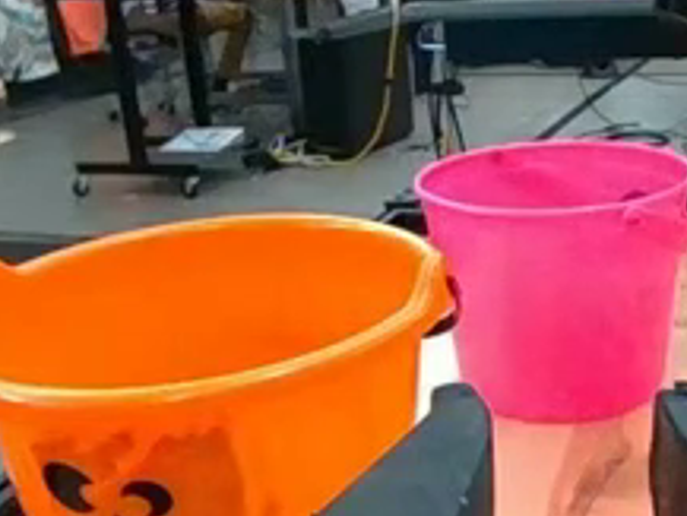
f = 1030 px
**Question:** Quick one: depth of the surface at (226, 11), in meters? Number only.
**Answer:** 4.84

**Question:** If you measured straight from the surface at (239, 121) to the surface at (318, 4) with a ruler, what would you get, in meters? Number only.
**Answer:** 0.69

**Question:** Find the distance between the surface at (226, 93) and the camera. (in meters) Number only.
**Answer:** 5.33

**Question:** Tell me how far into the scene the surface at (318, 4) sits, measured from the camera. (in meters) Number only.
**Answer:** 5.04

